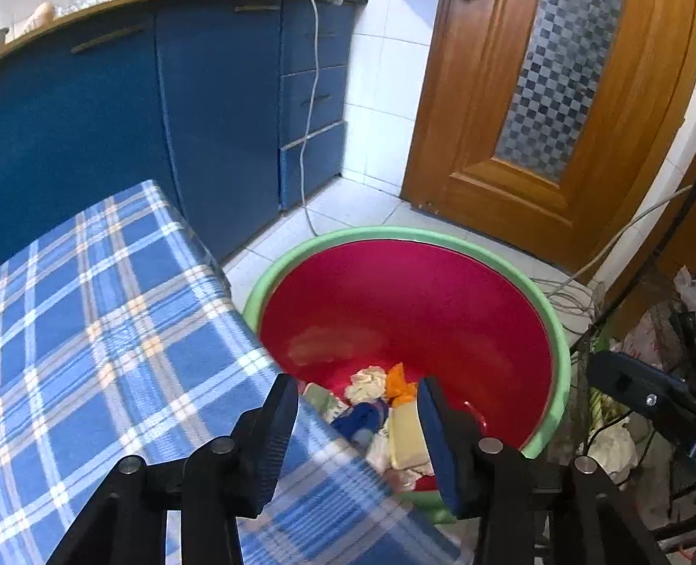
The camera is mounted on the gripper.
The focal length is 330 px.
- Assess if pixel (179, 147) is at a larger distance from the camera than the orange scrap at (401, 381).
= Yes.
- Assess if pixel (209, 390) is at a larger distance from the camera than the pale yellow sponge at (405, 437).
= No.
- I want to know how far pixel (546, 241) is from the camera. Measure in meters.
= 1.053
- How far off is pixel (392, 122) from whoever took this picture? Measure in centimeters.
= 111.9
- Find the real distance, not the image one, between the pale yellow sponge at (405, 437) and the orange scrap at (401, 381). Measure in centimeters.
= 8.8
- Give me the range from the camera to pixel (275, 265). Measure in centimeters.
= 25.3
